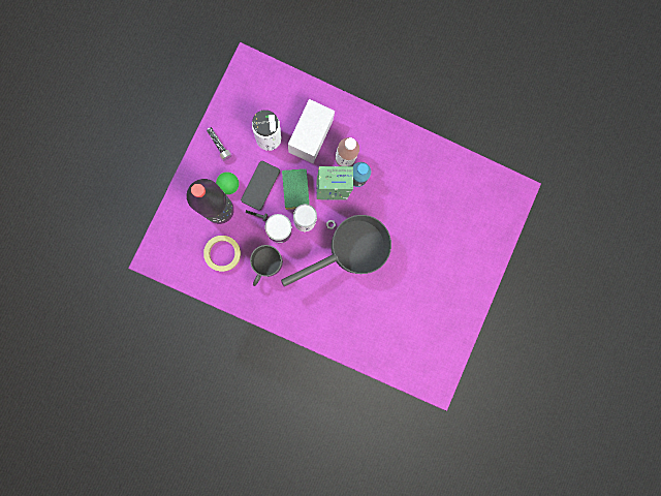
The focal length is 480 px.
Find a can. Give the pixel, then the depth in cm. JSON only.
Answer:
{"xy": [278, 228], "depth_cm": 133.0}

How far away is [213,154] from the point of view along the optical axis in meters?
1.44

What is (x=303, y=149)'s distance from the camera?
1.37m

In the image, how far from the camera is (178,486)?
223.5 cm

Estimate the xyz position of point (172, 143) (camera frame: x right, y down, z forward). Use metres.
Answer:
(-0.774, -0.515, 2.343)

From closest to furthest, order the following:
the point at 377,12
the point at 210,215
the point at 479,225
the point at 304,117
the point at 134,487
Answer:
1. the point at 210,215
2. the point at 304,117
3. the point at 479,225
4. the point at 134,487
5. the point at 377,12

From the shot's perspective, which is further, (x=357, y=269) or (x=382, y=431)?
(x=382, y=431)

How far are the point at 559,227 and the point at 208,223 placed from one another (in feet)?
6.06

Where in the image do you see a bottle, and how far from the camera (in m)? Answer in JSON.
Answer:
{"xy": [210, 200], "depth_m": 1.170}

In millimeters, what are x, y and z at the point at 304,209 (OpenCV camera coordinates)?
(-73, -108, 1327)

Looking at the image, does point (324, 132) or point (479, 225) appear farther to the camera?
point (479, 225)

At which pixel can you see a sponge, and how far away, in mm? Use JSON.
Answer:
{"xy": [295, 188], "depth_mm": 1413}

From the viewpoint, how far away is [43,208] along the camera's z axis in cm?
228.0

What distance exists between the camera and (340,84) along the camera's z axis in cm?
242.1

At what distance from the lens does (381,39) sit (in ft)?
8.04

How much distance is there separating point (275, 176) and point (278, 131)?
6.05 inches

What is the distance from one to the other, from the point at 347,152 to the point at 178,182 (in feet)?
1.70

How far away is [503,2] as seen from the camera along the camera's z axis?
8.240 ft

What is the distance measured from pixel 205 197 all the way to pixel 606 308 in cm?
218.4

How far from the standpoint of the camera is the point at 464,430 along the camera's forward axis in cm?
234.4

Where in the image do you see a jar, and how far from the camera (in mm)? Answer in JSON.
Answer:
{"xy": [266, 129], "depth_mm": 1306}
